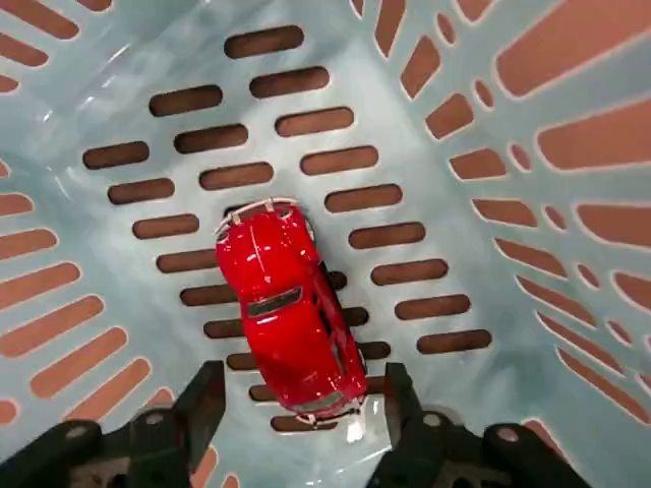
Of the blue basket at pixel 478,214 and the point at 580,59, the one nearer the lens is the point at 580,59.
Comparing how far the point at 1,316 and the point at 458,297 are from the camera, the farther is the point at 458,297.
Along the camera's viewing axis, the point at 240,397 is 0.219 metres out.
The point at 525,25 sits 0.075 metres from the camera.
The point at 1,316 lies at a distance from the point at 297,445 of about 0.155 metres.
